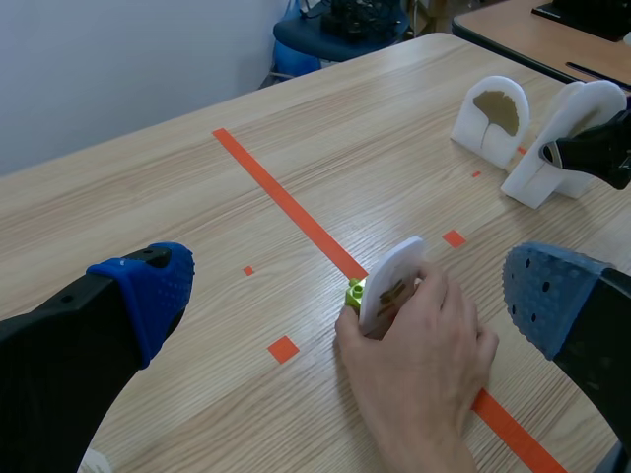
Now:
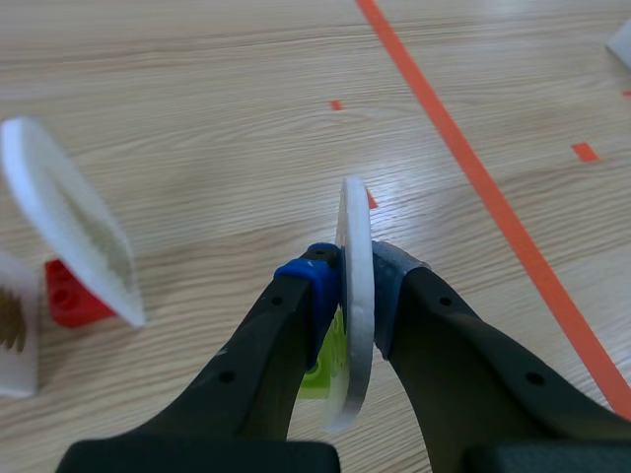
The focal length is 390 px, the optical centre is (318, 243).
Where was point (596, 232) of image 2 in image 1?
[479, 306]
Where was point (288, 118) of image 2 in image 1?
[212, 297]
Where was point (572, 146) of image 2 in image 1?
[443, 236]
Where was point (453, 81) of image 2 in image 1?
[337, 214]
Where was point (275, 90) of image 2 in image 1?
[197, 274]
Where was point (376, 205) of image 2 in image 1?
[298, 350]
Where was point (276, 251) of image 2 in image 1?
[227, 421]
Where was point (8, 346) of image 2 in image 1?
out of view
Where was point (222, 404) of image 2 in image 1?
on the gripper
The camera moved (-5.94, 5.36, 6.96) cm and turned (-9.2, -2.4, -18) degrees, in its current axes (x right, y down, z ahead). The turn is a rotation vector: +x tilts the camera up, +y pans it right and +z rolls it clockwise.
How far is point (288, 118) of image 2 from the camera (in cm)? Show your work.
In image 1: (212, 297)
Lens distortion: small
Corrected for the turn = (212, 297) rotated by (9.2, 2.4, 18) degrees = (228, 202)
Shift in y = 202 - 118 = 84 px
Pixels from centre = 202 - 243 = -41 px
Depth = (focal length * move down - pixels from centre * move ahead) / shift = (390 * 5.36 - (-41) * 6.96) / 84 = (2090.4 - (-285.36)) / 84 = 2375.76 / 84 = 28.3 cm
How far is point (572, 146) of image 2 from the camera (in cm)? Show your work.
In image 1: (443, 236)
Lens distortion: small
Corrected for the turn = (443, 236) rotated by (9.2, 2.4, 18) degrees = (468, 216)
Shift in x = 468 - 572 = -104 px
Pixels from centre = 468 - 318 = 150 px
Depth = (focal length * move right - pixels from centre * move ahead) / shift = (390 * (-5.94) - 150 * 6.96) / (-104) = (-2316.6 - 1044) / (-104) = -3360.6 / (-104) = 32.3 cm
